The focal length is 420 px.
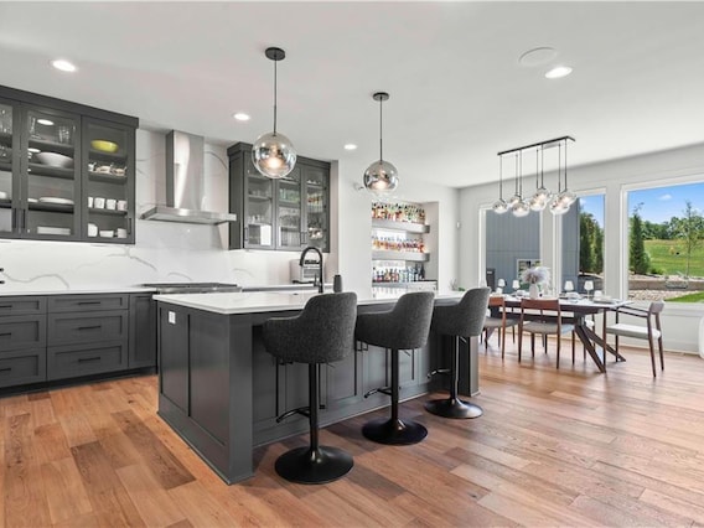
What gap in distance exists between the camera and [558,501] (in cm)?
197

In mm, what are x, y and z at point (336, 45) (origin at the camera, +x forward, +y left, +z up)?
(2908, 107, 1508)

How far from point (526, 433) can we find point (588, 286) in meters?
3.41

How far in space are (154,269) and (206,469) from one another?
3.08 meters

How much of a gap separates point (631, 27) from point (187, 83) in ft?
10.7

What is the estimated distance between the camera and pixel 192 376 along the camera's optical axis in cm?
256

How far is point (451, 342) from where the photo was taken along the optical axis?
10.6ft

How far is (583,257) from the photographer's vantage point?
6.64 meters

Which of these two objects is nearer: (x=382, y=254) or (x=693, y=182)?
(x=693, y=182)

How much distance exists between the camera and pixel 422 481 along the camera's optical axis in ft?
7.03

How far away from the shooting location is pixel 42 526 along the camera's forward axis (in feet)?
5.78

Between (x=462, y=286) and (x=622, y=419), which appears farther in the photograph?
(x=462, y=286)

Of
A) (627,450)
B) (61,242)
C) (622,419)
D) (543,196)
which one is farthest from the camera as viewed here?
(543,196)

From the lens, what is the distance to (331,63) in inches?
125

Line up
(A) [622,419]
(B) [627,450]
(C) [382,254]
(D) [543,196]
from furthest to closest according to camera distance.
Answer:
(C) [382,254]
(D) [543,196]
(A) [622,419]
(B) [627,450]

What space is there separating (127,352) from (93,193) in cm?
169

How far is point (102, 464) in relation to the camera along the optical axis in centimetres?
231

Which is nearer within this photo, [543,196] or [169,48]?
[169,48]

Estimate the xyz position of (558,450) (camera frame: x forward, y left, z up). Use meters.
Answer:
(2.52, -1.23, -1.11)

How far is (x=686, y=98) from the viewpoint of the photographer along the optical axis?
12.7 feet

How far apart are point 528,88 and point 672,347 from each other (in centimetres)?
424

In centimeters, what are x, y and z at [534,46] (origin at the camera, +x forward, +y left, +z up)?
(294, -127, 151)

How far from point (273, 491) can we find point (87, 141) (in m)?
3.77
